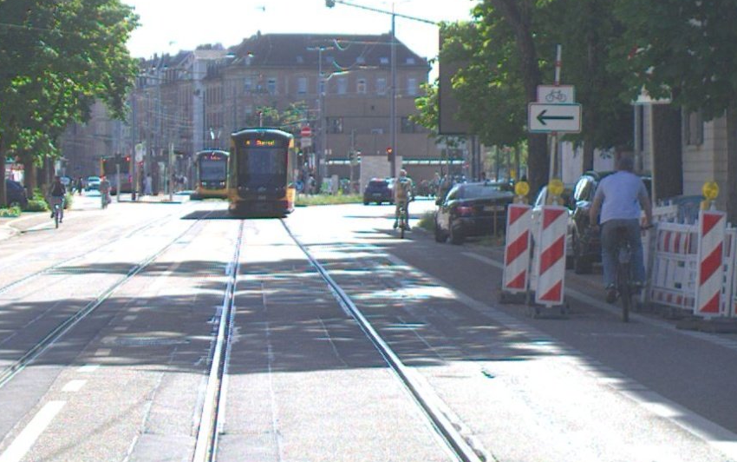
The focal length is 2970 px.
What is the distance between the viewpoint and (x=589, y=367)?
926 inches

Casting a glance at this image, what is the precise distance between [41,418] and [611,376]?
17.7ft

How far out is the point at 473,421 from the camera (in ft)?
61.4

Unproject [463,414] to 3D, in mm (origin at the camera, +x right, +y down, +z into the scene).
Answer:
(617, 1183, 19333)

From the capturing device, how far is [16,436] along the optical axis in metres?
17.4

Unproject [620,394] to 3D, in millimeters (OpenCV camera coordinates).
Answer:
(1763, 1133, 20821)

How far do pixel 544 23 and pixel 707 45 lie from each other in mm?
24087

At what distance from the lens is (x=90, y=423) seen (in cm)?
1821

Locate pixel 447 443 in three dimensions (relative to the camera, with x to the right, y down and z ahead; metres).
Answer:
(0.46, 1.21, 17.14)

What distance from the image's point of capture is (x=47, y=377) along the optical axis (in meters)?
22.2

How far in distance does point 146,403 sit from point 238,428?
136 centimetres

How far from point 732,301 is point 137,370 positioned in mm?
9444

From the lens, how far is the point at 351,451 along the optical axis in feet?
54.0

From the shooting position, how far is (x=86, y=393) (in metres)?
20.4

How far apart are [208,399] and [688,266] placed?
1661 cm

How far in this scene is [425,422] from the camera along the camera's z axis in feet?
60.3

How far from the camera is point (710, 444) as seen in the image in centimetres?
1691
